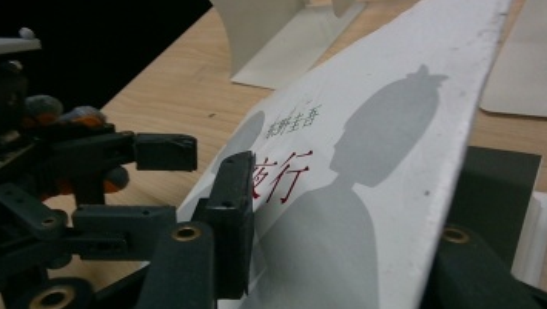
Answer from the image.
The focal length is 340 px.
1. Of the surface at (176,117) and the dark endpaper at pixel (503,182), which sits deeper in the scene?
the surface at (176,117)
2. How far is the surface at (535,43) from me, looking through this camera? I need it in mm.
199 mm
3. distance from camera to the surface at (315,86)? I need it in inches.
6.9 in
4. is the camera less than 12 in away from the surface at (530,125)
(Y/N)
Y
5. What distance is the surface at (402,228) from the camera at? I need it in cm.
6.7 cm
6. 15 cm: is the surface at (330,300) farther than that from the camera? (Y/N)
N
